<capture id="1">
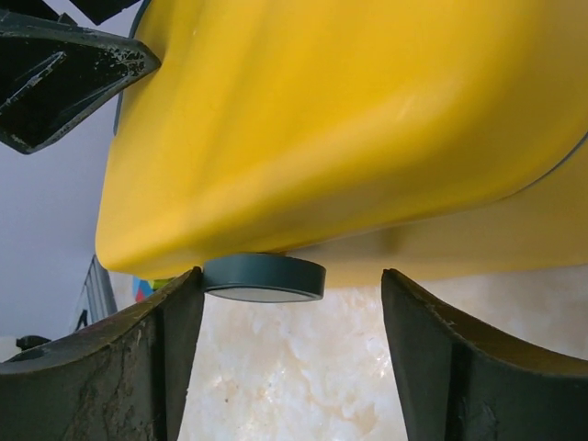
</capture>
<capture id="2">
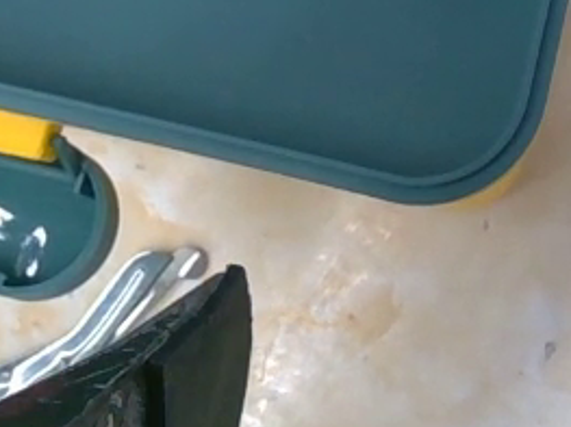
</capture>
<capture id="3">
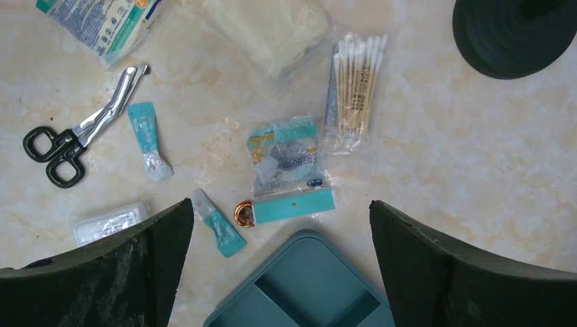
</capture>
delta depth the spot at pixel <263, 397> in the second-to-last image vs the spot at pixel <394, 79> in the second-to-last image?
11.1 cm.
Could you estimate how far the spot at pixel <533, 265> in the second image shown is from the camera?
29.2 cm.
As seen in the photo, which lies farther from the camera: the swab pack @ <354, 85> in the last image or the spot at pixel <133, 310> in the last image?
The swab pack @ <354, 85> in the last image.
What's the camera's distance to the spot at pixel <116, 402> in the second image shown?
9.7 cm.
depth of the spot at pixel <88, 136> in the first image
77.5 cm.
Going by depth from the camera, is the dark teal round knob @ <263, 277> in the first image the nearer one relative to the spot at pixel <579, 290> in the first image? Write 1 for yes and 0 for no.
1
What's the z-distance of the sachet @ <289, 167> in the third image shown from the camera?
27.4 cm.
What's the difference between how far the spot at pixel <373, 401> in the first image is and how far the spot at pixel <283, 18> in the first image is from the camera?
14.3 cm.
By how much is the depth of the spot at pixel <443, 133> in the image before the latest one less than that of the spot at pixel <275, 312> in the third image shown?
10.8 cm.
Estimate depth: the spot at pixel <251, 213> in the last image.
28.7 cm.
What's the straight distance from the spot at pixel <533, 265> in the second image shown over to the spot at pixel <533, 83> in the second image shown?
13.2 cm.
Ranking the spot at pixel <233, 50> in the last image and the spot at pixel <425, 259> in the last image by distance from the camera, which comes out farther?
The spot at pixel <233, 50> in the last image.
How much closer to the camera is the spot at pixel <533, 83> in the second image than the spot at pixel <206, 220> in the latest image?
11.6 cm.
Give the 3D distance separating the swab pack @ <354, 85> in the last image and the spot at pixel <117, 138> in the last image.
23.2 cm.
